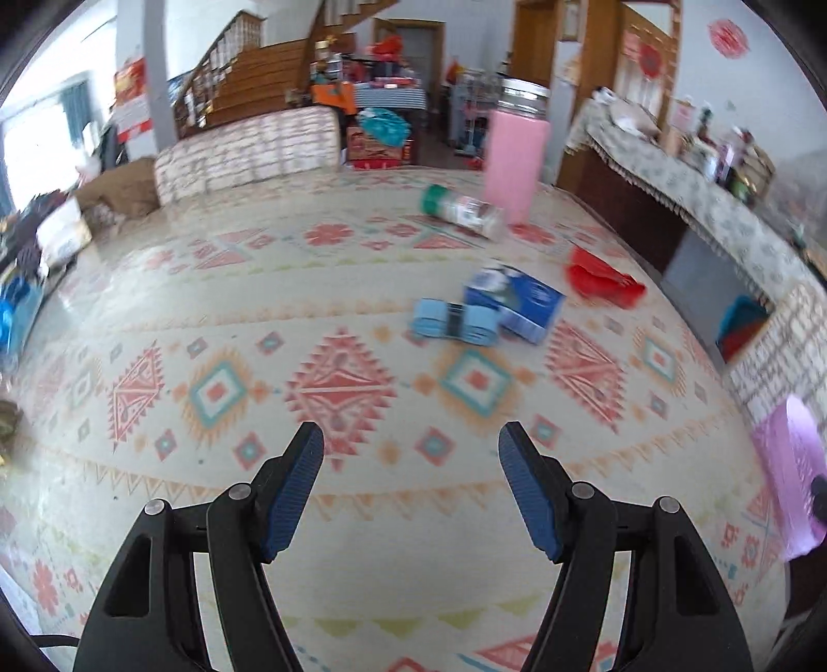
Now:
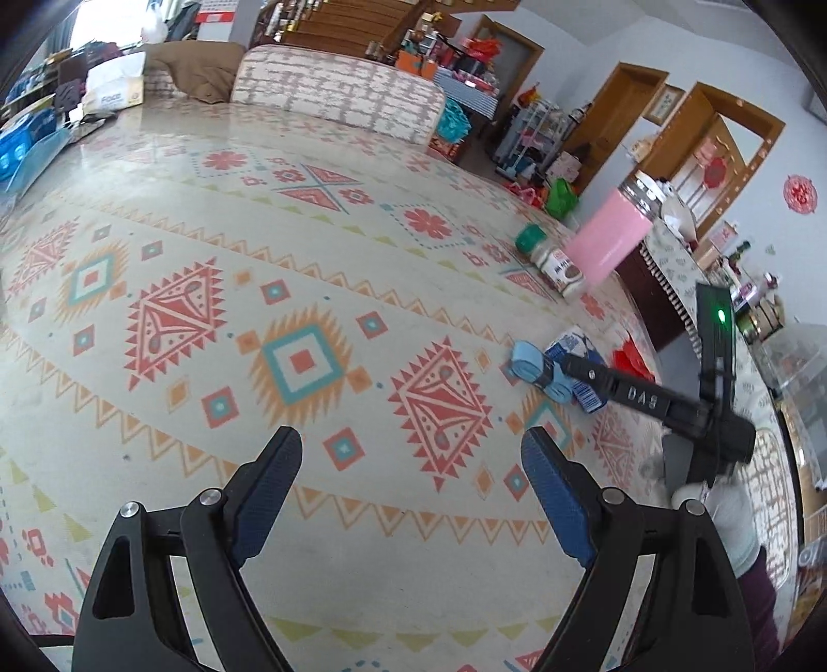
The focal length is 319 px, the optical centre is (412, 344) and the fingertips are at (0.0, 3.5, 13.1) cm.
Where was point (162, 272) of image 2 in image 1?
[124, 364]
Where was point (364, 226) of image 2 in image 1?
[265, 264]
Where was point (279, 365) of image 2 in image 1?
[201, 401]
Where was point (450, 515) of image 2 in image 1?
[352, 494]
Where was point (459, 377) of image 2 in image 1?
[355, 359]
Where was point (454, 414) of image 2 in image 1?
[351, 395]
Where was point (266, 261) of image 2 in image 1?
[190, 327]
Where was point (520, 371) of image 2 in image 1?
[424, 330]
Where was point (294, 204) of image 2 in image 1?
[209, 273]
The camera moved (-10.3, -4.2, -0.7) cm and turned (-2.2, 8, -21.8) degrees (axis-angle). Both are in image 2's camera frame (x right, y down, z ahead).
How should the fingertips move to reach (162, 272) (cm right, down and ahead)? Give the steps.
In image 1: (124, 364)
Lens distortion: too large to triangulate
Estimated depth ≈ 17.1 cm
Right of the camera ≈ -17.8 cm
Down from the camera ≈ -5.1 cm
Offset = (right, down, depth) - fingertips = (-17.8, -5.1, 17.1) - (0.0, 3.5, 13.1) = (-17.8, -8.6, 4.0) cm
Between the fingers? no
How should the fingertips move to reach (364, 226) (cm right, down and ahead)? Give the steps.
In image 1: (265, 264)
Lens distortion: too large to triangulate
Estimated depth ≈ 28.4 cm
Right of the camera ≈ -4.6 cm
Down from the camera ≈ -11.1 cm
Offset = (right, down, depth) - fingertips = (-4.6, -11.1, 28.4) - (0.0, 3.5, 13.1) = (-4.6, -14.6, 15.3) cm
Between the fingers? no
